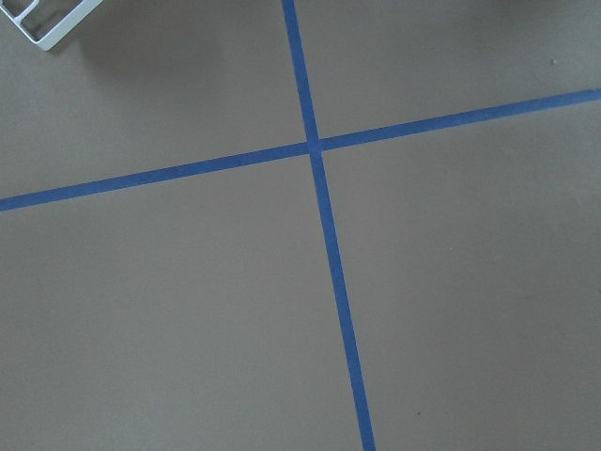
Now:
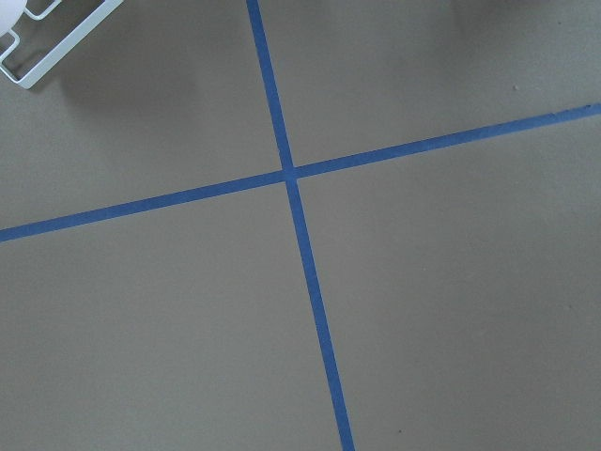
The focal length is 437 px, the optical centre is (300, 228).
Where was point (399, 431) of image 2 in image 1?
[419, 413]
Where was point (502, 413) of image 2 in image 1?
[526, 399]
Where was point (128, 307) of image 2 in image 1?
[145, 278]
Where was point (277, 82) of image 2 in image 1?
[304, 49]
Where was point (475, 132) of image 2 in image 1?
[509, 108]
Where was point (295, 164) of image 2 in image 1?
[320, 136]
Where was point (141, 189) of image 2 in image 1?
[160, 157]
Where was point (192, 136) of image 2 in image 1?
[214, 104]
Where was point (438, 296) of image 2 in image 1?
[464, 277]
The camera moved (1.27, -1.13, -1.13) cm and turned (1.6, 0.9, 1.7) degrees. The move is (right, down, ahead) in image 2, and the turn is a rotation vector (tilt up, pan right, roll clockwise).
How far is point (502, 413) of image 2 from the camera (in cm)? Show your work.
In image 1: (526, 399)
Lens distortion: small
With the camera's turn undone = (526, 399) rotated by (-1.6, -0.9, -1.7) degrees = (525, 405)
Disparity in x = 525 - 502 = 23 px
Pixels from centre = 525 - 300 = 225 px
Depth = (focal length · move right - pixels from centre · move ahead) / disparity = (437 · 1.27 - 225 · (-1.13)) / 23 = (554.99 - (-254.25)) / 23 = 809.24 / 23 = 35.2 cm
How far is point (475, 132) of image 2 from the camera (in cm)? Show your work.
In image 1: (509, 108)
Lens distortion: small
With the camera's turn undone = (509, 108) rotated by (-1.6, -0.9, -1.7) degrees = (496, 116)
Disparity in x = 496 - 475 = 21 px
Pixels from centre = 496 - 300 = 196 px
Depth = (focal length · move right - pixels from centre · move ahead) / disparity = (437 · 1.27 - 196 · (-1.13)) / 21 = (554.99 - (-221.48)) / 21 = 776.47 / 21 = 37.0 cm
